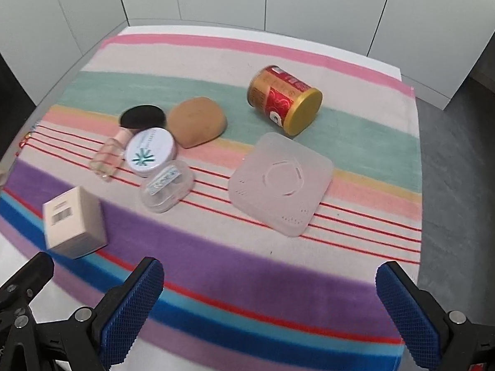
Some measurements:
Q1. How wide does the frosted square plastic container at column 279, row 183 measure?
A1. Probably around 0.080 meters.

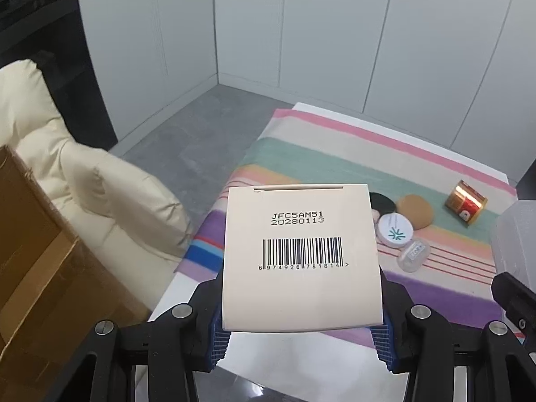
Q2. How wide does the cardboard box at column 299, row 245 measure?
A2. Probably around 0.049 meters.

